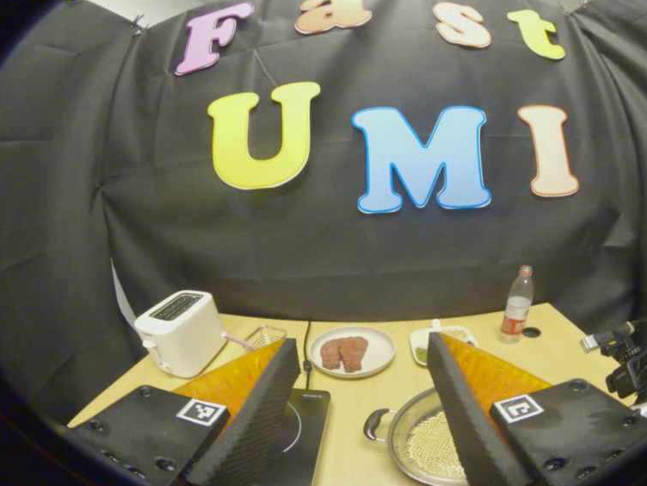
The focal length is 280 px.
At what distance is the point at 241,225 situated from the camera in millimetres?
778

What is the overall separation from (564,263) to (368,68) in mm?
937

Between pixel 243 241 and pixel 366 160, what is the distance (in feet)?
1.436

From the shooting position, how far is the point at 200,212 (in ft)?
2.571

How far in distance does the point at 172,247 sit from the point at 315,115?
0.663 metres

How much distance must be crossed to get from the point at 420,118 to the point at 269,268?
0.650 metres

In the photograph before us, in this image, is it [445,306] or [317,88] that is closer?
[317,88]

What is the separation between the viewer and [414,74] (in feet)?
1.995

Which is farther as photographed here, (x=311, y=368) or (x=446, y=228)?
(x=446, y=228)

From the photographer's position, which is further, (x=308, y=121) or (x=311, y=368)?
(x=308, y=121)

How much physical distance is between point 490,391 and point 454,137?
72.8 centimetres

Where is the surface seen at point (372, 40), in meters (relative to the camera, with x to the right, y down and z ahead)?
(0.127, -0.680, 0.602)

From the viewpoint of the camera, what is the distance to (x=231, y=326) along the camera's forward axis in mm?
814

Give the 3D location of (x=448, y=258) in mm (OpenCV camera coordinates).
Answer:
(351, 53, 719)

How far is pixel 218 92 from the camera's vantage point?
70.0cm

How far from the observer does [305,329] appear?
0.783m

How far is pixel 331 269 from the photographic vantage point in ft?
2.570

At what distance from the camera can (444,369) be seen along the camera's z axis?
0.108m

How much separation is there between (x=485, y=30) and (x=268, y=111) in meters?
0.811

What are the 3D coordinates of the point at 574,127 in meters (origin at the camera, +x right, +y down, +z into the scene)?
(0.806, -0.414, 0.531)

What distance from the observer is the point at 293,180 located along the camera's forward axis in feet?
2.358
